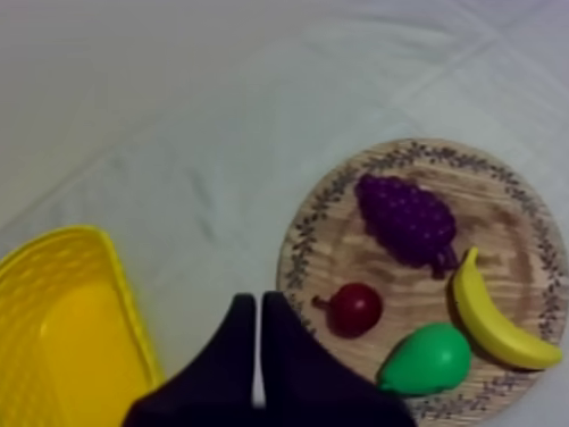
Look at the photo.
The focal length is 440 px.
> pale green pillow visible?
no
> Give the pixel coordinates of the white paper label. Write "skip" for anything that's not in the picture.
skip
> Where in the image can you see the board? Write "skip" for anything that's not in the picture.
(501, 217)
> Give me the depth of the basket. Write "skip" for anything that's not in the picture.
454 millimetres
